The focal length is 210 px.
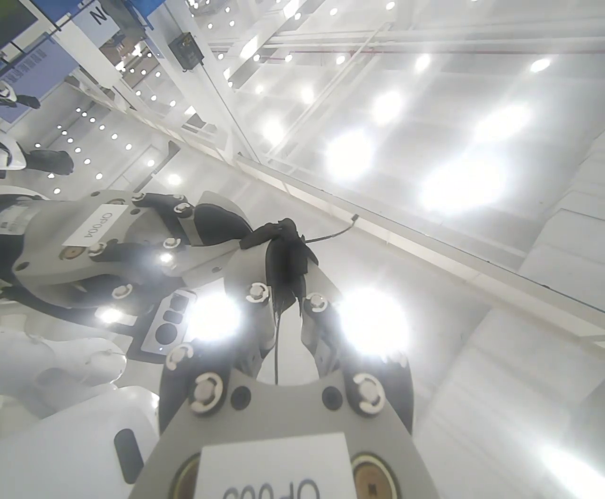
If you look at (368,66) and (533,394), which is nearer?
(533,394)

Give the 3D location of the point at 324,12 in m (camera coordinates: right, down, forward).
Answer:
(0.790, -5.561, 4.982)

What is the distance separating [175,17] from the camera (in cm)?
410.5

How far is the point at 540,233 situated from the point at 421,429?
3.259 meters

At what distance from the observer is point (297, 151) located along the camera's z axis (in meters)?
4.779

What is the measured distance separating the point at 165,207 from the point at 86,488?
0.357m

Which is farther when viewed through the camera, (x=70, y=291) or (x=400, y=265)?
(x=400, y=265)

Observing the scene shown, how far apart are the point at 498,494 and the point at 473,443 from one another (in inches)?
19.49

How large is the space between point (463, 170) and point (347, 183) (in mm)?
1776

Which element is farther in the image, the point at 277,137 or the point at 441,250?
the point at 277,137

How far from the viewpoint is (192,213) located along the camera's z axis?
0.425ft

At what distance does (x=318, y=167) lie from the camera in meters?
4.446

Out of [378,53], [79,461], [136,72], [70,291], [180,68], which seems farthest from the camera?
[136,72]

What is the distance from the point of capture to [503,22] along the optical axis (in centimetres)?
321.9

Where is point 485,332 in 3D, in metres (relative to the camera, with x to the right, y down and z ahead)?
(2.867, 1.247, 3.116)

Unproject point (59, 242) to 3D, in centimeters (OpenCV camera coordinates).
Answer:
(-12.3, -0.3, 11.2)

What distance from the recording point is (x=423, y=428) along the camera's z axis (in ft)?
10.502

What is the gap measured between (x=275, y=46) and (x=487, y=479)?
924.2 cm

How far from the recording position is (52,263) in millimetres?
105

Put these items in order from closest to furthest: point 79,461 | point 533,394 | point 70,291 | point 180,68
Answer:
point 70,291 < point 79,461 < point 533,394 < point 180,68

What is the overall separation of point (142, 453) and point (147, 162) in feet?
22.827

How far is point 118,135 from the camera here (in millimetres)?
5444

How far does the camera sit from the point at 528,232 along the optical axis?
9.309ft
